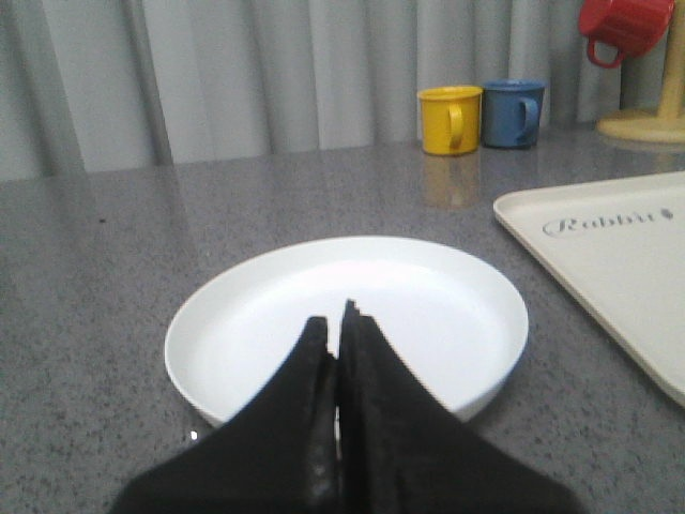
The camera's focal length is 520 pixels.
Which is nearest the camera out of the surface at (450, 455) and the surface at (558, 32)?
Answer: surface at (450, 455)
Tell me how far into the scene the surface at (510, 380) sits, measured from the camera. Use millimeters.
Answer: 245
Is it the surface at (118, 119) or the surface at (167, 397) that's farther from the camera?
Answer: surface at (118, 119)
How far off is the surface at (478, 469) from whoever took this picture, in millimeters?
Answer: 63
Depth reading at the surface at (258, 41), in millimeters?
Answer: 666
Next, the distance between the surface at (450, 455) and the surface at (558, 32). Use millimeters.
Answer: 738
